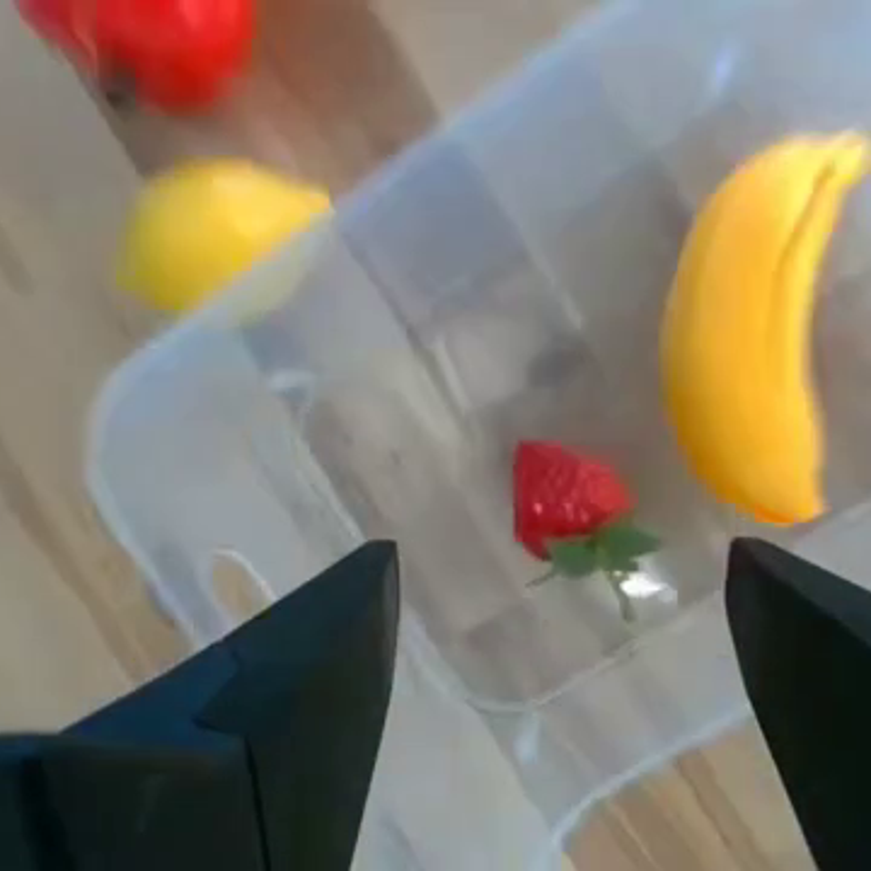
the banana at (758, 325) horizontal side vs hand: Right
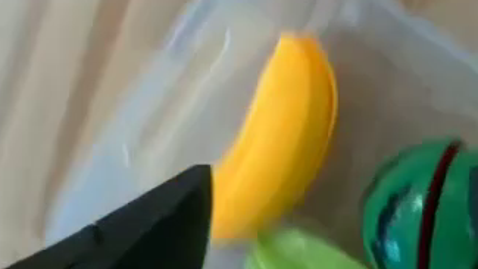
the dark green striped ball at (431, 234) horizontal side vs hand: Right
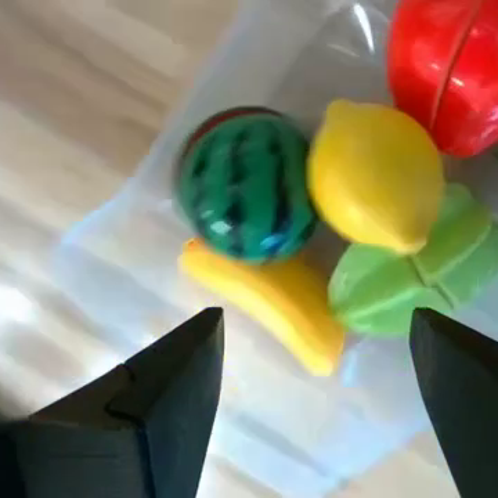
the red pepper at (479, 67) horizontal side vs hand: Right
